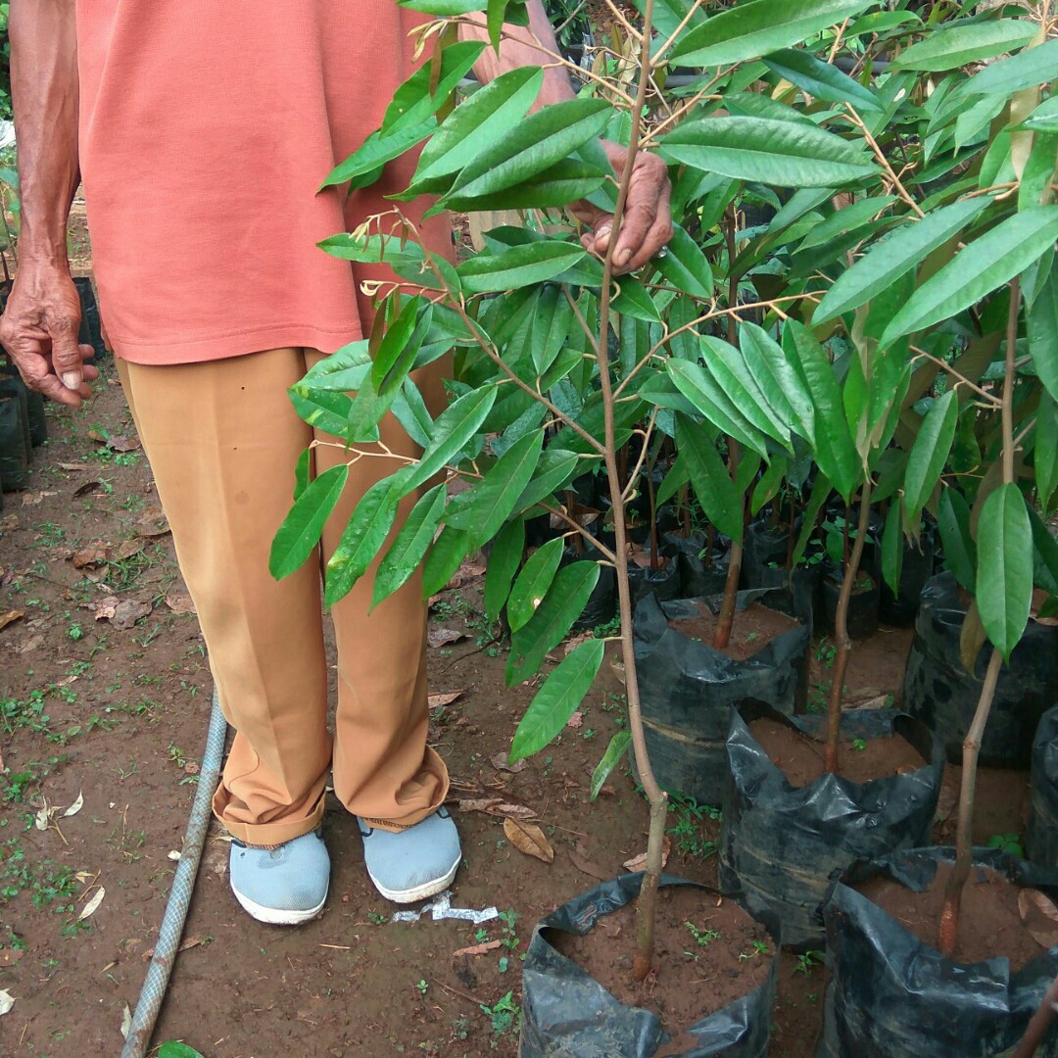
Measure the width of the black plastic polybag seen at (817, 818) from the image. Report lengths in m.

0.31 m.

Give me the width of the blue sneaker seen at (412, 857), please. Report lengths in m.

0.09 m.

Where along the depth axis is the tan trousers, counting from the camera in m?

1.81 m.

Estimate the distance between the camera and the black plastic polybag seen at (817, 818). Report lengths in m.

1.79 m.

